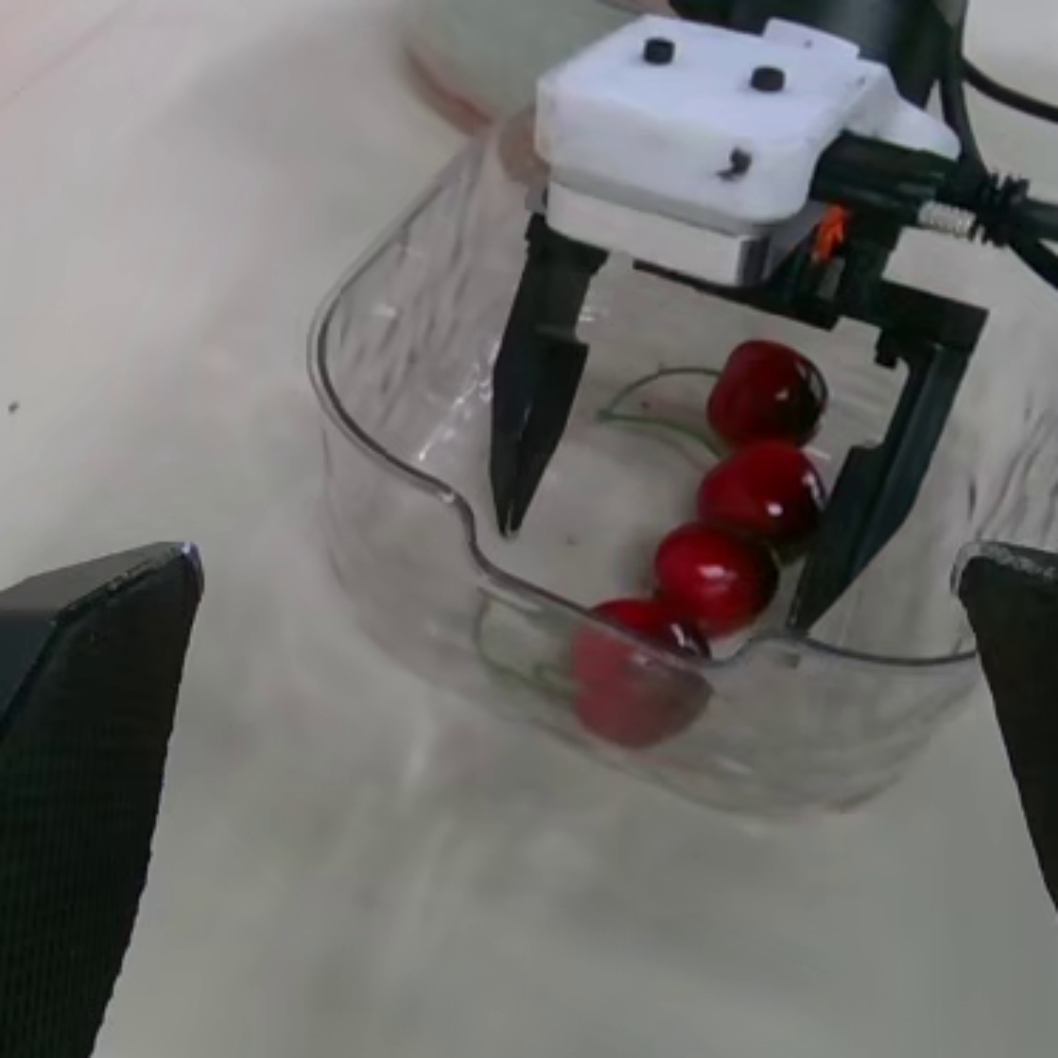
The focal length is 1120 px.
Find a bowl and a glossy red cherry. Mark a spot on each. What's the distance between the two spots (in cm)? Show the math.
Bowl: at (480, 625), depth ≈ 23.7 cm
Glossy red cherry: at (770, 395), depth ≈ 29.4 cm
Offset across the image ≈ 9.4 cm
Depth offset = 29.4 - 23.7 = 5.7 cm
Straight-line distance = √(offset across the image² + depth offset²) = √(9.4² + 5.7²) = 11.0 cm
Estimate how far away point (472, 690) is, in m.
0.252
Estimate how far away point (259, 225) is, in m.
0.357
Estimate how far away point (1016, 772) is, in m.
0.092
